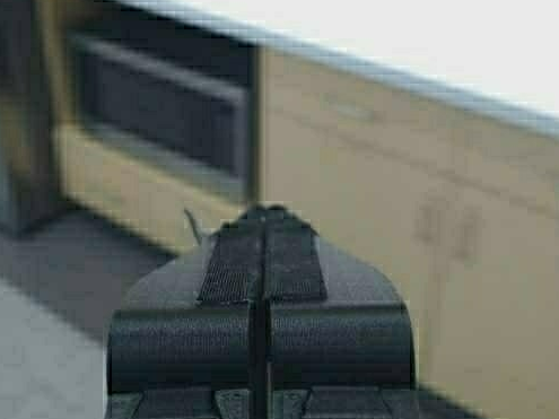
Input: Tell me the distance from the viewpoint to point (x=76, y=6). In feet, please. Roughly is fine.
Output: 6
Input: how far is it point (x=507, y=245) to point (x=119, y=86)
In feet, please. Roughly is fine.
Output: 3
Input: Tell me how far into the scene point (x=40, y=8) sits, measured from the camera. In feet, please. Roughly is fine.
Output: 6
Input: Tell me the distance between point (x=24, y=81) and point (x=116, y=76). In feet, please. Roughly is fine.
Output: 1
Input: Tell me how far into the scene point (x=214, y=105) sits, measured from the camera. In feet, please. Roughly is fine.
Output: 5
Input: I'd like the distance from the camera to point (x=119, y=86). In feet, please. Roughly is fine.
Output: 6
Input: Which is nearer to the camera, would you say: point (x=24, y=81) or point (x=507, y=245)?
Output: point (x=507, y=245)
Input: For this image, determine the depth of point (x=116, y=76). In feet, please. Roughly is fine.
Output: 6
